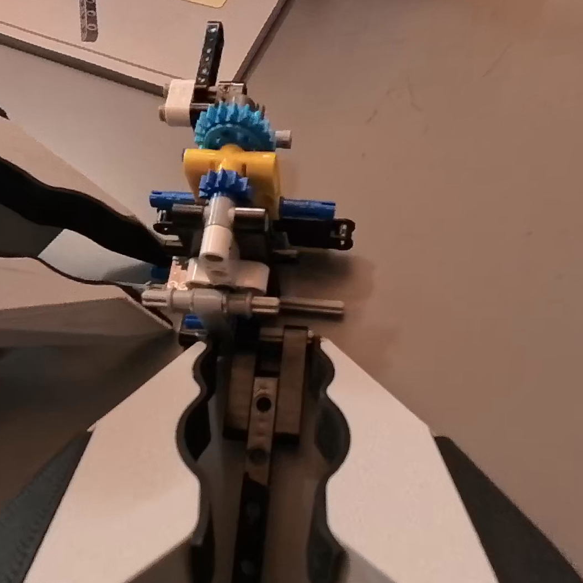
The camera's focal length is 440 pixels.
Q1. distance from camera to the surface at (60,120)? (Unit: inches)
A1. 8.2 in

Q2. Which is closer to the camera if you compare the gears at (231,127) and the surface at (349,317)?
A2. the gears at (231,127)

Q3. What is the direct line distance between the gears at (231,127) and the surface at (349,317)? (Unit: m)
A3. 0.074 m

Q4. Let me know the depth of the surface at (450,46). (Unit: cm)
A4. 21.2 cm

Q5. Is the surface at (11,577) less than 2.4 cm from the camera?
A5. no

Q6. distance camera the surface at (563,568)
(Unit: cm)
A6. 6.2 cm

